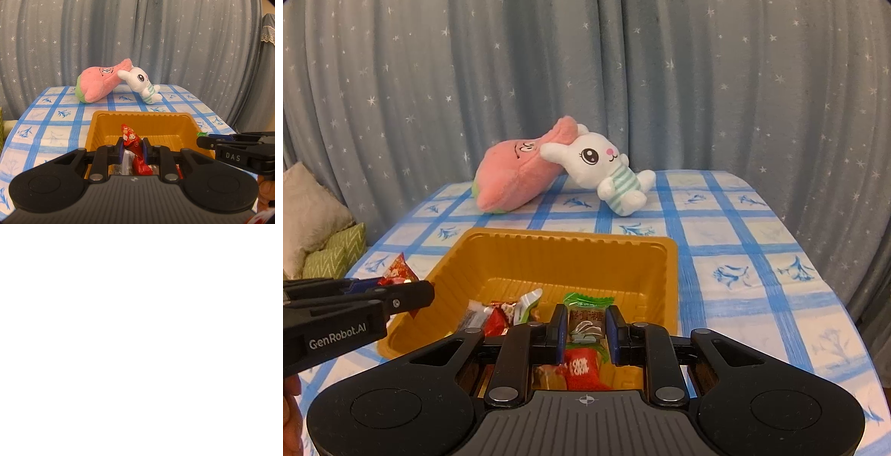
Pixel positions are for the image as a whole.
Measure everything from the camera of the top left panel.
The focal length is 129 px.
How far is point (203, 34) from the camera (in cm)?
64.4
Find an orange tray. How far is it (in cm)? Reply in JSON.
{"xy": [142, 119], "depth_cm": 33.5}
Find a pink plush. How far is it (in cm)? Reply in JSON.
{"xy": [101, 82], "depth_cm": 43.6}
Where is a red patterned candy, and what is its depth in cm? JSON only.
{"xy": [131, 139], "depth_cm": 14.1}
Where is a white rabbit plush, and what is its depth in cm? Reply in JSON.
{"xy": [142, 84], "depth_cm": 45.4}
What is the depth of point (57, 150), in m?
0.273
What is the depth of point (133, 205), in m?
0.042
